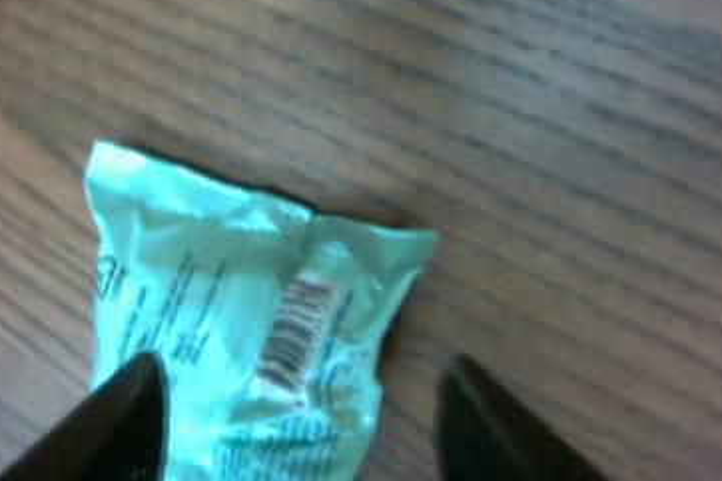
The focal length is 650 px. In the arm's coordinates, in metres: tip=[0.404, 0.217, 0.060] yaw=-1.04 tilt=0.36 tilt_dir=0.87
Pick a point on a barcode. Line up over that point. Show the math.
Barcode: pixel (308, 306)
Going straight down, the gripper lands at: (326, 290)
Gap right in the image ≈ -0.004 m
Gap up in the image ≈ -0.003 m
Image right, in the arm's axes = (cos(yaw), sin(yaw)) = (cos(-1.04), sin(-1.04)) = (0.506, -0.862)
Image up, in the arm's axes = (-sin(yaw), cos(yaw)) = (0.862, 0.506)
Move = gap right × image right + gap up × image up = -0.004 × (0.506, -0.862) + (-0.003) × (0.862, 0.506) = (-0.005, 0.002) m
New position = tip + move = (0.404, 0.217) + (-0.005, 0.002) = (0.399, 0.219) m
Length of the move = √((-0.005)² + 0.002²) = 0.005 m
Lined up already (within 0.02 m)? 0.005 < 0.02, so yes
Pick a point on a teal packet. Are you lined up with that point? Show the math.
Teal packet: pixel (254, 286)
Going straight down, the gripper lands at: (326, 290)
Gap right in the image ≈ -0.016 m
Gap up in the image ≈ 0.000 m
Image right, in the arm's axes = (cos(yaw), sin(yaw)) = (cos(-1.04), sin(-1.04)) = (0.506, -0.862)
Image up, in the arm's axes = (-sin(yaw), cos(yaw)) = (0.862, 0.506)
Move = gap right × image right + gap up × image up = -0.016 × (0.506, -0.862) + 0.000 × (0.862, 0.506) = (-0.008, 0.014) m
New position = tip + move = (0.404, 0.217) + (-0.008, 0.014) = (0.396, 0.231) m
Length of the move = √((-0.008)² + 0.014²) = 0.016 m
Lined up (within 0.02 m)? 0.016 < 0.02, so yes
